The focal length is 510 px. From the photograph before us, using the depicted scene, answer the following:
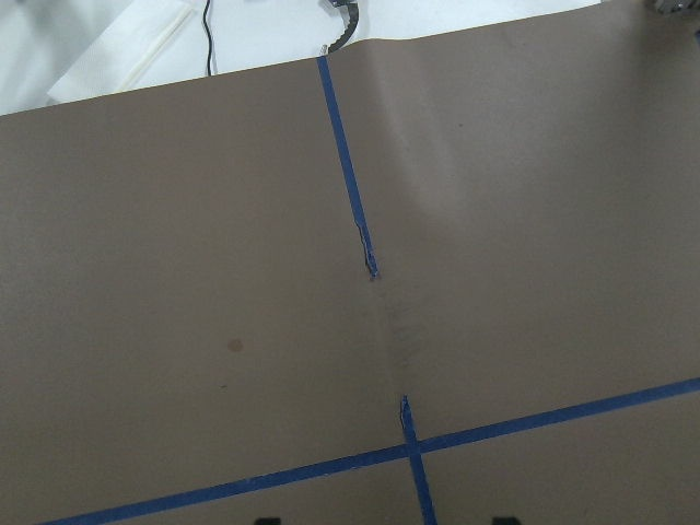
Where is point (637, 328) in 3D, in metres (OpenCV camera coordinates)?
(0.248, 0.055, 0.439)

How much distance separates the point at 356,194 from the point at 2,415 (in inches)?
14.33

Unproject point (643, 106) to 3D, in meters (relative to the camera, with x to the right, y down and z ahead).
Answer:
(0.296, -0.161, 0.512)

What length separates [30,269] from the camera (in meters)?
0.473

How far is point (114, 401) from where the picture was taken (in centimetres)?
43.2

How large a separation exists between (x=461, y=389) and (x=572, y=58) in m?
0.367

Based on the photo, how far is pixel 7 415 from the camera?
43.0 cm

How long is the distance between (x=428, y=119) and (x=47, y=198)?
384 millimetres

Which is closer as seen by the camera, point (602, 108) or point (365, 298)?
point (365, 298)

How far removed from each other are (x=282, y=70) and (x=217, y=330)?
0.283m

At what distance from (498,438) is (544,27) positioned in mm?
428

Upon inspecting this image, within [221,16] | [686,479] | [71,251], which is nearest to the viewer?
[686,479]

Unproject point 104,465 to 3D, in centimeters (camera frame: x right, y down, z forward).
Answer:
(-20.1, 16.3, 41.5)

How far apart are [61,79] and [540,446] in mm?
706

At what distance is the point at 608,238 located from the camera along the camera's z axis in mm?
467

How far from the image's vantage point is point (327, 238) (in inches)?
18.72

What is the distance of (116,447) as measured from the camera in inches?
16.50

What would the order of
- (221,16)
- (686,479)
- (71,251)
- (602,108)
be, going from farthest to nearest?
(221,16)
(602,108)
(71,251)
(686,479)

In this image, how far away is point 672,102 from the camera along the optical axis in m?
0.512

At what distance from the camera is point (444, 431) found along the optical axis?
0.416 meters

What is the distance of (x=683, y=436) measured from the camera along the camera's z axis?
40.9 centimetres

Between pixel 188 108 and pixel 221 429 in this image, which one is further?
pixel 188 108
